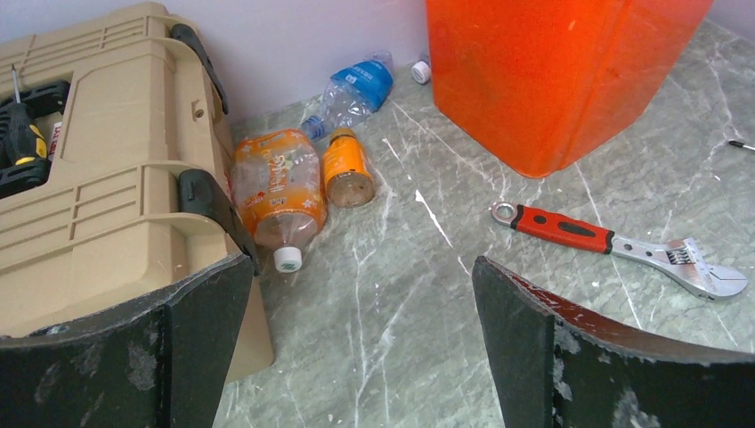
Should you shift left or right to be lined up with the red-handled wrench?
right

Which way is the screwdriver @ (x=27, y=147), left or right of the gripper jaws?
left

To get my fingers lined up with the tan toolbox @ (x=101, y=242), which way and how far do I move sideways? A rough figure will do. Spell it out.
left seven inches

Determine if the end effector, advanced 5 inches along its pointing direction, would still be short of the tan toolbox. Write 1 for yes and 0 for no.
0

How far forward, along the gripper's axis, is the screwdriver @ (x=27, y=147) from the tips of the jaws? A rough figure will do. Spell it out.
six inches

